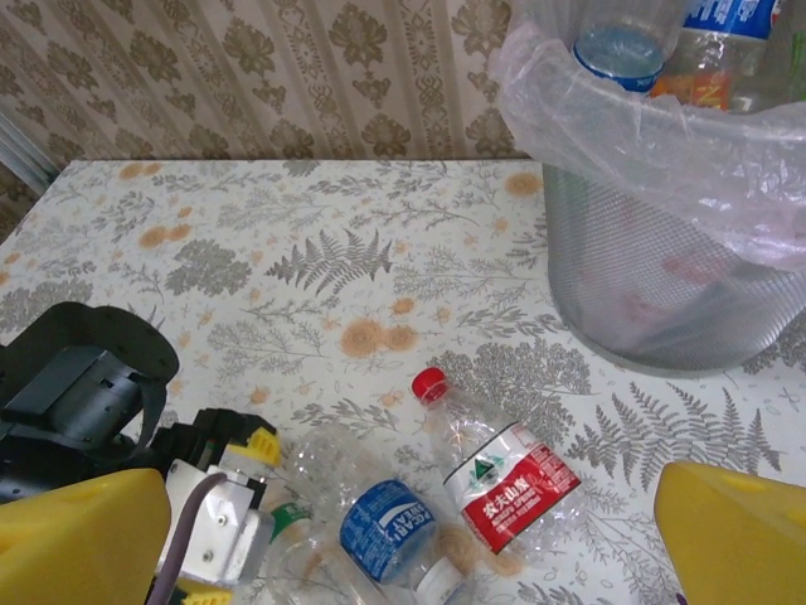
Is the blue label at x=387, y=517 small enough across to fit a 1 in opening? (yes/no) -> no
What's the distance to the blue label at x=387, y=517 from the camera position? A rough figure will do. -> It's about 14 in away.
